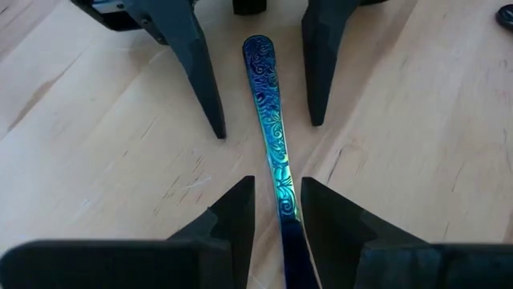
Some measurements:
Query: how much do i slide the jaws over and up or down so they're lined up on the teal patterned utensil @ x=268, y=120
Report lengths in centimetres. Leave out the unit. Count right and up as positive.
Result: -0.3, 1.5
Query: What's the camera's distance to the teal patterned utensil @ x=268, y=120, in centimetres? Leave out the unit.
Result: 15.1
